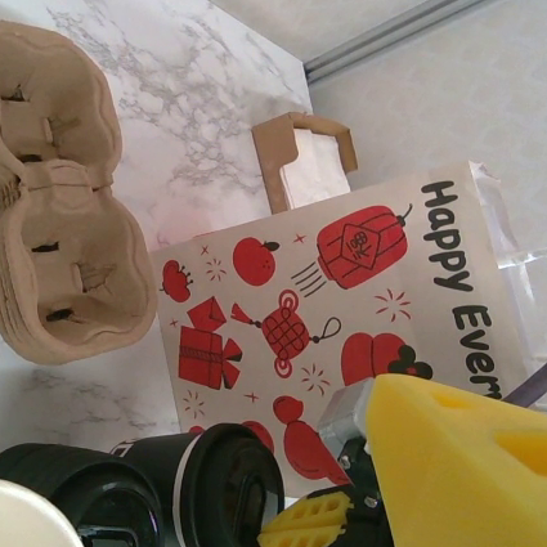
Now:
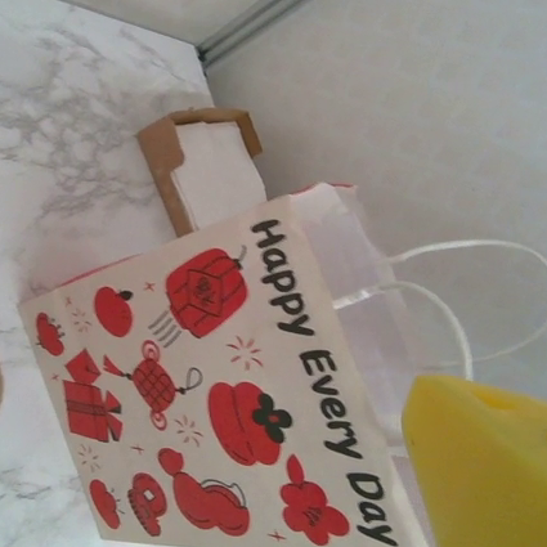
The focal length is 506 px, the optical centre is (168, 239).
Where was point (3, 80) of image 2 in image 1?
[153, 53]
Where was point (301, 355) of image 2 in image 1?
[454, 310]
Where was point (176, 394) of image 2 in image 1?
[309, 343]
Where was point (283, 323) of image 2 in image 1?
[440, 278]
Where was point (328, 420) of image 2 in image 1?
[473, 374]
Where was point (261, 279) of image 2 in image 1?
[423, 236]
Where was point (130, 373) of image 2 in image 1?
[260, 321]
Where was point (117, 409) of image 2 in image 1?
[237, 357]
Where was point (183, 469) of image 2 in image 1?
[300, 417]
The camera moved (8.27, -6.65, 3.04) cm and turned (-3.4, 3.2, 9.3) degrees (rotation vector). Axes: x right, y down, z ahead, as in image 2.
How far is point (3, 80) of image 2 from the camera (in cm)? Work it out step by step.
In image 1: (153, 53)
Lens distortion: small
Corrected for the turn = (153, 53) rotated by (3.4, -3.2, -9.3) degrees = (91, 25)
Parallax in x = 91 − 3 = 88 px
Pixels from centre = 91 − 168 = -77 px
Depth = (focal length × move right − pixels from centre × move ahead) / parallax = (506 × 8.27 − (-77) × 3.04) / 88 = (4184.62 − (-234.08)) / 88 = 4418.7 / 88 = 50.2 cm
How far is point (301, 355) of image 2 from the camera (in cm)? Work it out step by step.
In image 1: (454, 310)
Lens distortion: small
Corrected for the turn = (454, 310) rotated by (3.4, -3.2, -9.3) degrees = (422, 235)
Parallax in x = 422 − 301 = 121 px
Pixels from centre = 422 − 168 = 254 px
Depth = (focal length × move right − pixels from centre × move ahead) / parallax = (506 × 8.27 − 254 × 3.04) / 121 = (4184.62 − 772.16) / 121 = 3412.46 / 121 = 28.2 cm
